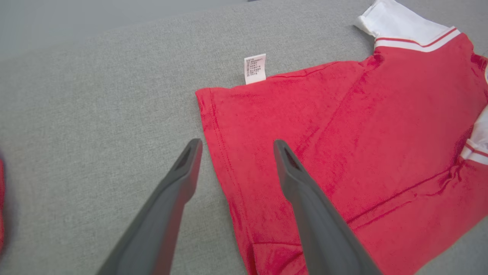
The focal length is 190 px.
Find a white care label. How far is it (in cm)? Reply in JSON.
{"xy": [255, 69], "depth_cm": 22.8}
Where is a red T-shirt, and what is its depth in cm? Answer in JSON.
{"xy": [343, 133], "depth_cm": 20.9}
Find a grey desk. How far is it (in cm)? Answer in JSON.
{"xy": [95, 96], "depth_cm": 22.3}
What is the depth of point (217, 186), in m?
0.185
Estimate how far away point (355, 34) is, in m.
0.273
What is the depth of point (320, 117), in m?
0.216
